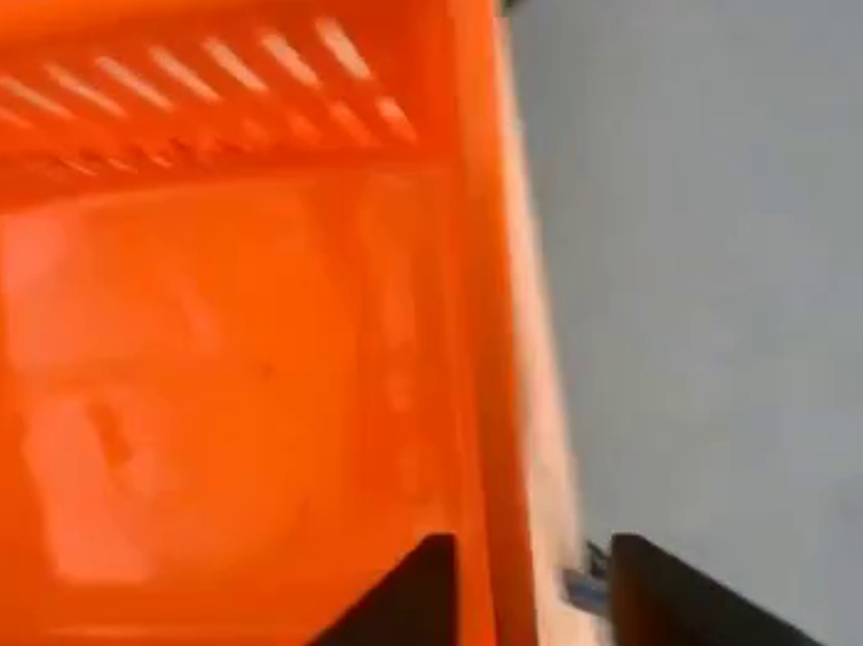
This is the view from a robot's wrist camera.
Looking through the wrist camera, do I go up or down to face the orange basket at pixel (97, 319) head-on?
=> up
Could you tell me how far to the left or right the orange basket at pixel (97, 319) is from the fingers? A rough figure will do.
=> left: 10 cm
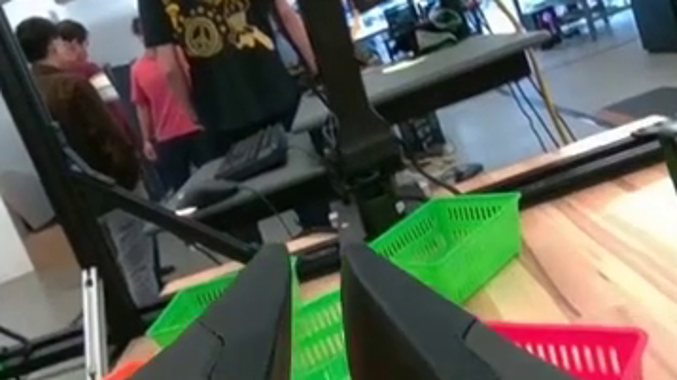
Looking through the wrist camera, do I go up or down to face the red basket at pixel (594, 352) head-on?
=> down
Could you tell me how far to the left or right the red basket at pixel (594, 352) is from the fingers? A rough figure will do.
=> right: 18 cm
